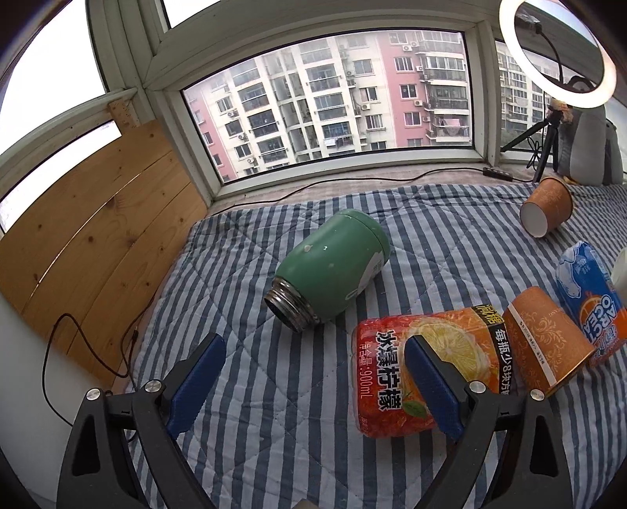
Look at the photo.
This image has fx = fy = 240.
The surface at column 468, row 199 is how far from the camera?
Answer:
~316 mm
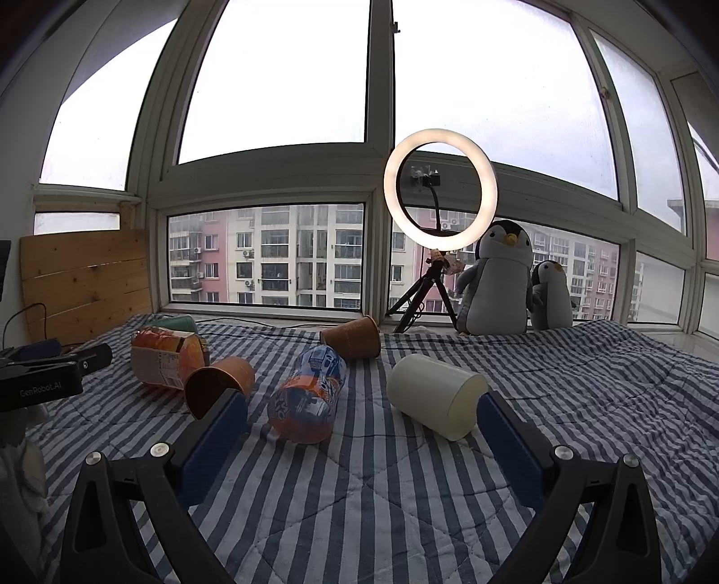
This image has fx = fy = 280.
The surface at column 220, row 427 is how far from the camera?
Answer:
~83 mm
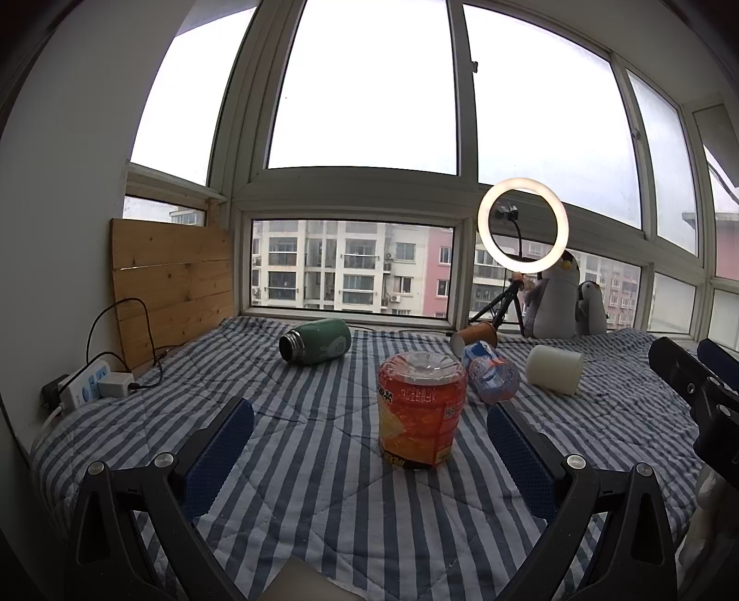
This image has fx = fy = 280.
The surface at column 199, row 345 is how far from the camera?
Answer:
~513 mm
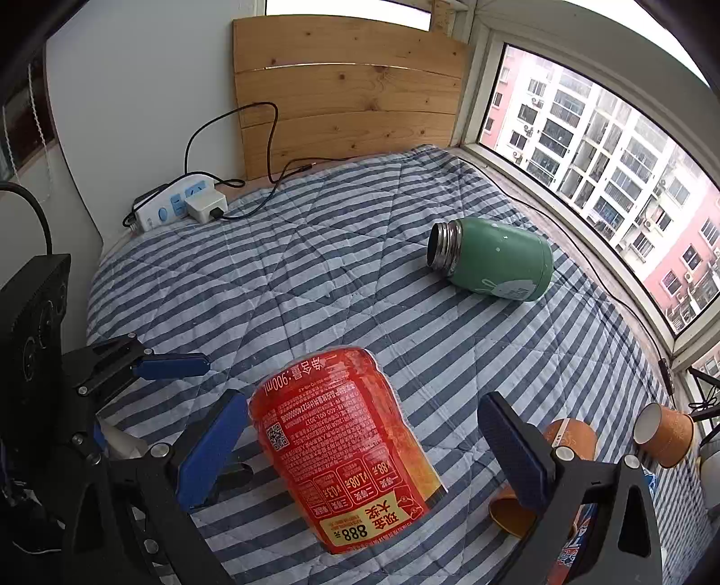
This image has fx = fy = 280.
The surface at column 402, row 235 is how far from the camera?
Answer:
~315 mm
